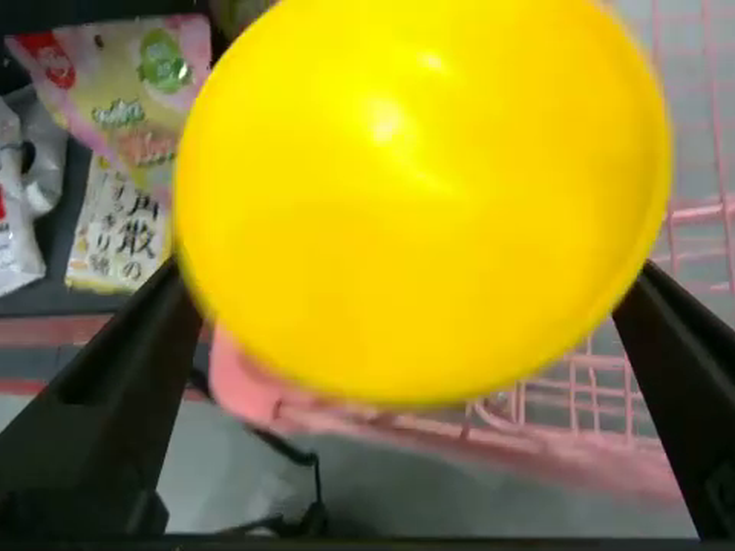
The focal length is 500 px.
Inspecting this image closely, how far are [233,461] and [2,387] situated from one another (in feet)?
2.179

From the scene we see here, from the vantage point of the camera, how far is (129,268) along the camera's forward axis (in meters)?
0.489

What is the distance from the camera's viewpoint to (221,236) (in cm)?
8.1

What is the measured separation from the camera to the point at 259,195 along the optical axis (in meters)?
0.083

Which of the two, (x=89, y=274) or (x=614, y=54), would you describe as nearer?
(x=614, y=54)

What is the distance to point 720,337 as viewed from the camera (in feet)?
0.299

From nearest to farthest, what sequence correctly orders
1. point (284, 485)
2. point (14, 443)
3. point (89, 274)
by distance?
point (14, 443) → point (89, 274) → point (284, 485)

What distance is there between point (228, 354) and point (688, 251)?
786 mm

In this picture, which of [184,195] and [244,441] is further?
[244,441]

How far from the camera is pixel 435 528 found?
800mm

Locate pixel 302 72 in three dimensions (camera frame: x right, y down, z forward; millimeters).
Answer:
(-11, -35, 87)

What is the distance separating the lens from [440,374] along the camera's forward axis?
7.5 cm

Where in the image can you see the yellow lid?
(421,199)

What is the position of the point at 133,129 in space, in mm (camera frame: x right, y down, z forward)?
(-161, -100, 349)

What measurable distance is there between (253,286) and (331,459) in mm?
855

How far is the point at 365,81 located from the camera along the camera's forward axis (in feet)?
0.286

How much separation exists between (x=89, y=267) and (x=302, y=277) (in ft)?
1.646

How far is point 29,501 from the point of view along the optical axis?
64 millimetres
